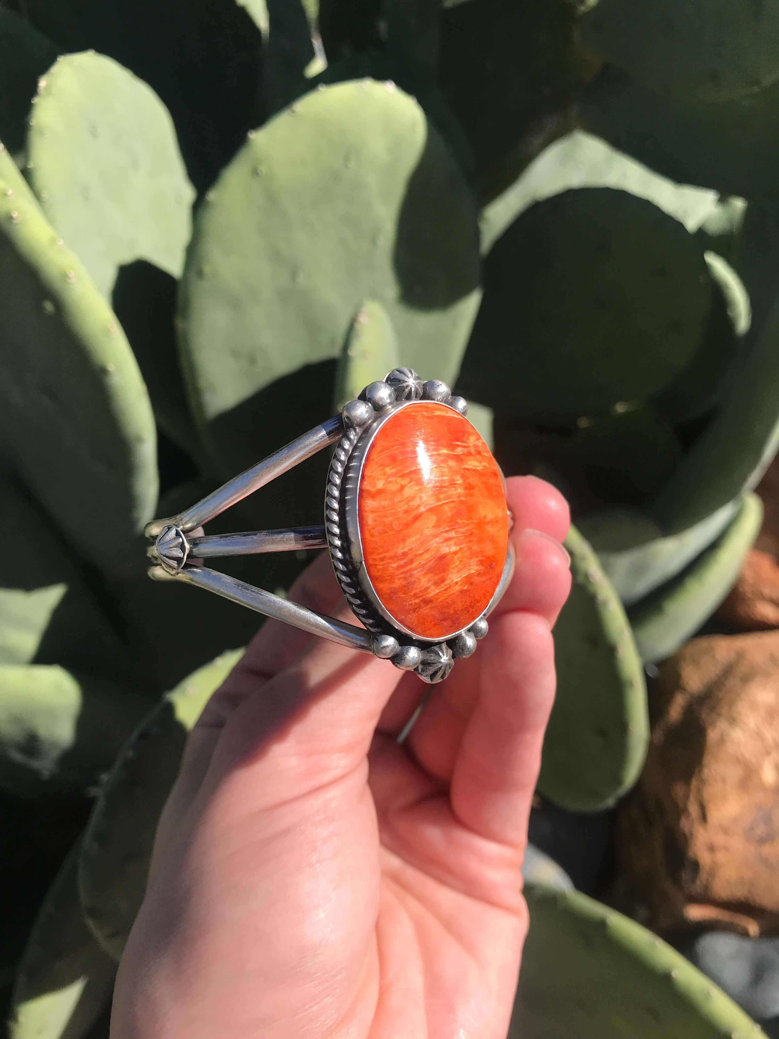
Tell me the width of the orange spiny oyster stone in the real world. To fit around the orange spiny oyster stone, the fingers should spread 2.3 centimetres.
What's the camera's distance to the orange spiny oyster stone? The distance from the camera to the orange spiny oyster stone is 18.4 centimetres.
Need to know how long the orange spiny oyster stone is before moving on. The estimated length of the orange spiny oyster stone is 3.7 centimetres.
